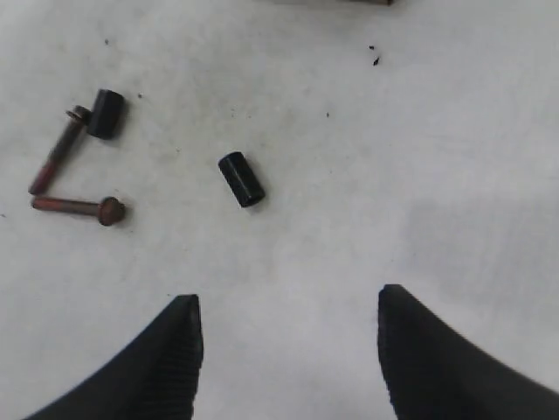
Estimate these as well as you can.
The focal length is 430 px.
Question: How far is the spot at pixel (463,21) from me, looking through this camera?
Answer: Around 25.2 centimetres.

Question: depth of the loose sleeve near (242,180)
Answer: Around 25.3 centimetres.

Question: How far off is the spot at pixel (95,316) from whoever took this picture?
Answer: Around 27.6 centimetres.

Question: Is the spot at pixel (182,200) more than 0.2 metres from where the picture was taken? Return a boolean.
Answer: True

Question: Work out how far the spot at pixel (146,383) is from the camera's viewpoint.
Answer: Around 7.6 centimetres.

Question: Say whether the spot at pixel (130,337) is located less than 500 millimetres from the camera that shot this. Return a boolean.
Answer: True

